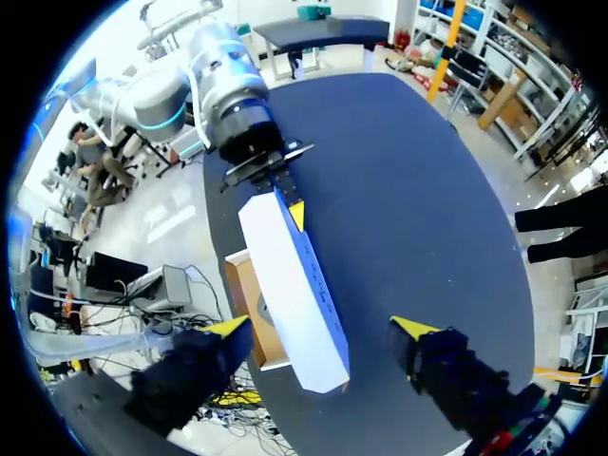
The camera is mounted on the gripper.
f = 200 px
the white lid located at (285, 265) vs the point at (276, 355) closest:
white lid located at (285, 265)
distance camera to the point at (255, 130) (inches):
6
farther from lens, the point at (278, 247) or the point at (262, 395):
point at (262, 395)
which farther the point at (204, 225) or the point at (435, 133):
point at (204, 225)
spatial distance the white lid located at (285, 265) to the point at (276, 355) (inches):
9
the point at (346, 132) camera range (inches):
17
